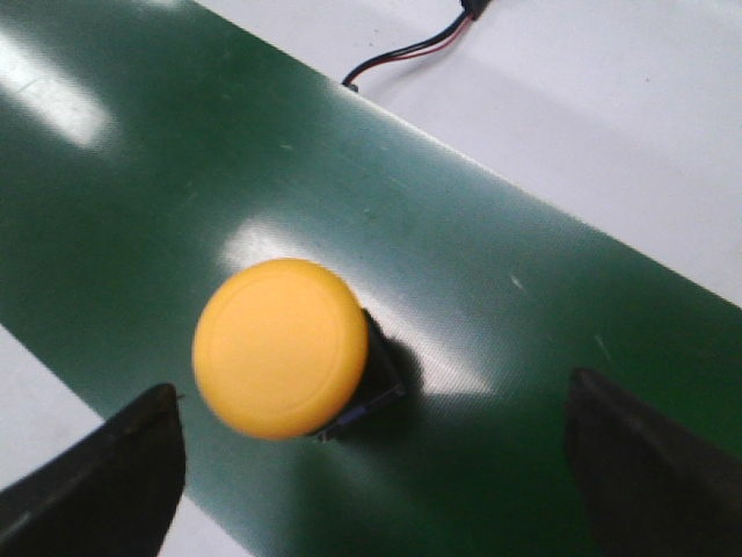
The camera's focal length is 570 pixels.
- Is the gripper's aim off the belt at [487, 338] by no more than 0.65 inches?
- No
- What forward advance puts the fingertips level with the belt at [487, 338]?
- 6.9 centimetres
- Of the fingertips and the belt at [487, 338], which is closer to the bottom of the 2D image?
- The fingertips
